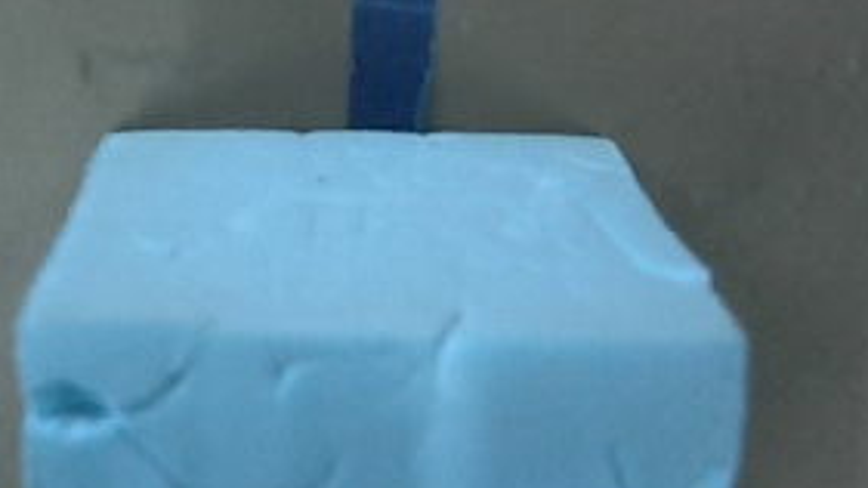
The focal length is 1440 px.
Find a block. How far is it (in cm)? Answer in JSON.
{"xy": [387, 406], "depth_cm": 11.8}
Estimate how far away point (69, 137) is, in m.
0.174
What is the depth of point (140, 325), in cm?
11.7
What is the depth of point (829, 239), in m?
0.175
